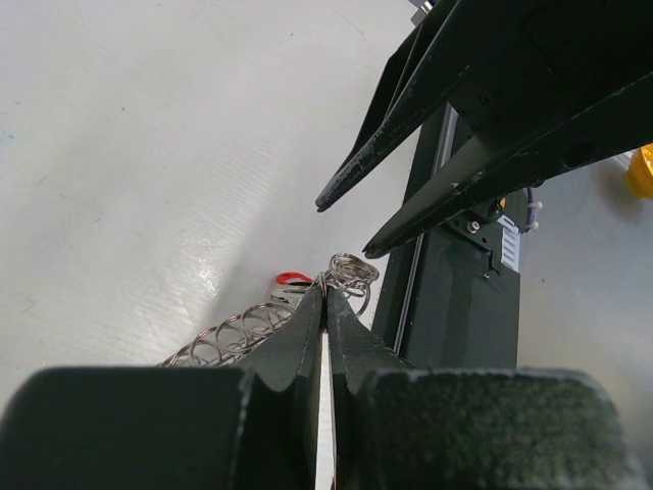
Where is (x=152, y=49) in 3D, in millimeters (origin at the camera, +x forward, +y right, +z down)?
(343, -153, -175)

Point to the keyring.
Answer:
(350, 267)

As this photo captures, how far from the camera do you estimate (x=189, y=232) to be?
299mm

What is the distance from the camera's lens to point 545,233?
1.685ft

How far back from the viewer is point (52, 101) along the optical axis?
0.942 feet

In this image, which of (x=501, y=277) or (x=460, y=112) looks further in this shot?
(x=501, y=277)

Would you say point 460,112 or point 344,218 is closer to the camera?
point 460,112

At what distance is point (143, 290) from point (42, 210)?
0.269 feet

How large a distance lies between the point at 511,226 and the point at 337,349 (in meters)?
0.46

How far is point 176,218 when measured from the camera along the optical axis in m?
0.30

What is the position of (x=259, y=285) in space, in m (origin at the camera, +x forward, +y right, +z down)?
(0.309, -0.053, 0.026)

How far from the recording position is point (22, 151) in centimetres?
26.6

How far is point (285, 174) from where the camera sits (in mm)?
360

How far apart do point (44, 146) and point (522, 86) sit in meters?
0.30

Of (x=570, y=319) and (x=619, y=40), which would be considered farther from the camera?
(x=570, y=319)

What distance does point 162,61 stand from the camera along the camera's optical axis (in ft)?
1.13

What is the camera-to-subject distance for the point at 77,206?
10.60 inches
